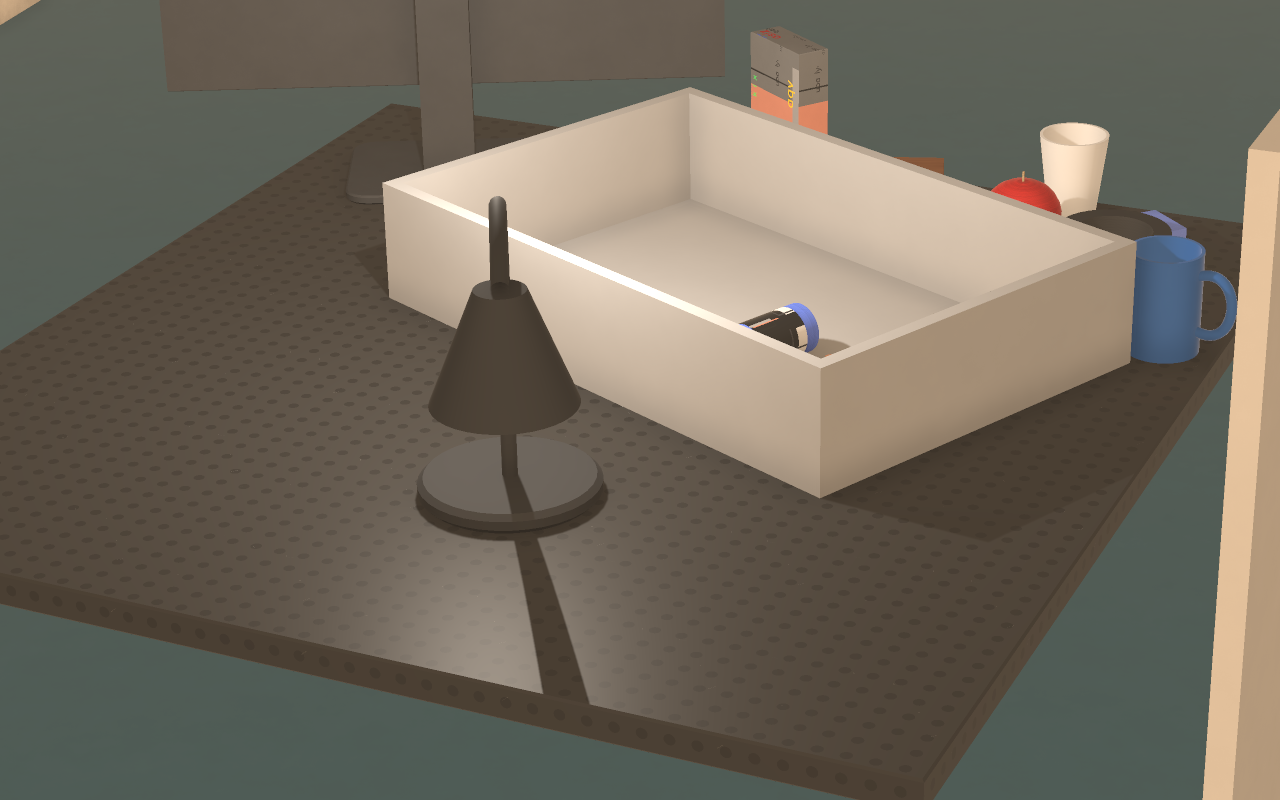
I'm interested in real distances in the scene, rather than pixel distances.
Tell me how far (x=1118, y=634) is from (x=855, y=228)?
1.367 m

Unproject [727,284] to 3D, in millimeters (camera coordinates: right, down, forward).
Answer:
(86, -113, 2933)

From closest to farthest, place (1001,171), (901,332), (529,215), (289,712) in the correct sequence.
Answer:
(901,332), (529,215), (289,712), (1001,171)

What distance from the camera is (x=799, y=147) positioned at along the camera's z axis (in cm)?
299.1

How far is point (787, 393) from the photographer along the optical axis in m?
2.508

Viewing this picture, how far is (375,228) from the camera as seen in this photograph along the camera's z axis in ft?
10.154

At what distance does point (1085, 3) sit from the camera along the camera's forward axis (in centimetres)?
676.7

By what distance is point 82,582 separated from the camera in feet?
7.894

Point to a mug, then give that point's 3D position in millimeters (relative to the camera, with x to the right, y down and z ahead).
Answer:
[1173,300], at (486, -91, 2724)

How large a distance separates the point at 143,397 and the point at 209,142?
11.102 feet

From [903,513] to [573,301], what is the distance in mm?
395

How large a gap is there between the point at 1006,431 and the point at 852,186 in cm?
41.6

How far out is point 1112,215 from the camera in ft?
9.702

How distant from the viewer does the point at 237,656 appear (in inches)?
92.40

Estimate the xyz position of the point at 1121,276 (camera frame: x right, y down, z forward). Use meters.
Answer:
(0.435, -0.112, 2.704)

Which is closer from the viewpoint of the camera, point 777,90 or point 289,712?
point 777,90

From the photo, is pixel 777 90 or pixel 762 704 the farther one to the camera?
pixel 777 90

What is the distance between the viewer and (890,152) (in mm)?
5915
